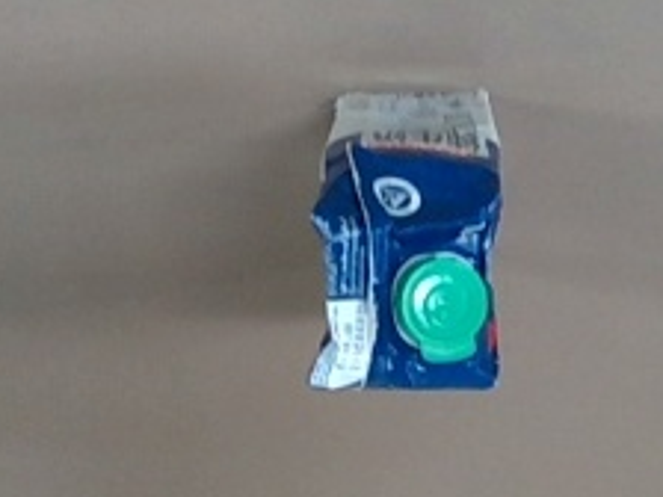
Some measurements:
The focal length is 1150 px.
1. Is the green cap small enough across to fit a 2 cm opening? Yes or no?
no
2. Tell me the distance from the camera to the green cap. Give it in centimeters. Leave out the unit.
38.8
